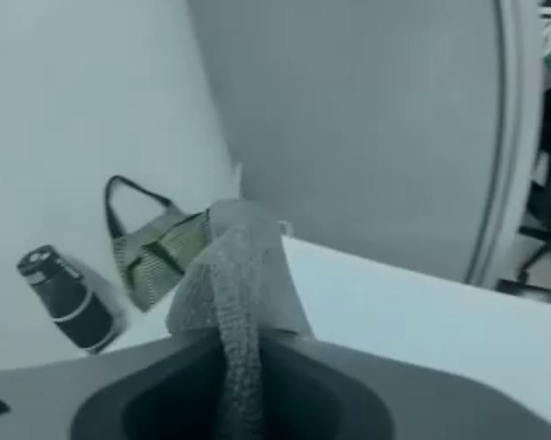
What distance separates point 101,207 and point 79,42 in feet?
1.098

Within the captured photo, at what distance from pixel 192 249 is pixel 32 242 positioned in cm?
30.6

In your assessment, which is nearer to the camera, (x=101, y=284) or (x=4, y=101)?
(x=4, y=101)

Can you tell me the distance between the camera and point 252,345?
0.297 ft

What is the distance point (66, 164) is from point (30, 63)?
0.654ft

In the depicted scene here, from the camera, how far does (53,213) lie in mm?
387

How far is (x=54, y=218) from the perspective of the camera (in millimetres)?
390

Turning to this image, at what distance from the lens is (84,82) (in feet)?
1.249

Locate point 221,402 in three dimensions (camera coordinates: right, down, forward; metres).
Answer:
(-0.018, 0.069, 0.087)

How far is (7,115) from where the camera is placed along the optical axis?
286mm

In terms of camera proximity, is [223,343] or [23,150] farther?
[23,150]

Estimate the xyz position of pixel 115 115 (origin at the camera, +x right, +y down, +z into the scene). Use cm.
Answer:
(-32.4, -21.2, 45.0)

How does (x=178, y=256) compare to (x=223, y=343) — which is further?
(x=178, y=256)

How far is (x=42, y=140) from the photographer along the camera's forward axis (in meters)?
0.347

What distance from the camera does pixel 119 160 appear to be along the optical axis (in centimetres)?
47.7

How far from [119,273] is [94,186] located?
190 mm

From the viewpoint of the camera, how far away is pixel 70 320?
14.03 inches
